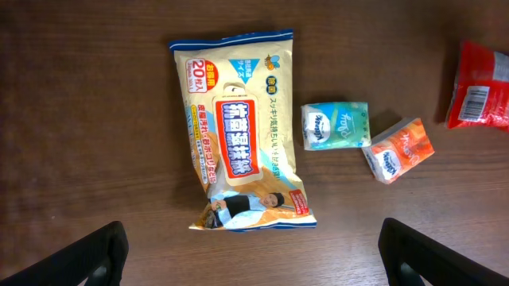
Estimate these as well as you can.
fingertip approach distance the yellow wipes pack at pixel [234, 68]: 21.1 cm
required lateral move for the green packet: right
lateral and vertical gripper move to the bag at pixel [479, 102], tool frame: 27.8 cm right, then 2.1 cm down
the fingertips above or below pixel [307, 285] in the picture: above
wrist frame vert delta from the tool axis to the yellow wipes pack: 2.3 cm up
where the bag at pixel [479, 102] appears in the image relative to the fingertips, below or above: above
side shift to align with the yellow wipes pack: 2.1 cm left
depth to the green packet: 29.6 cm
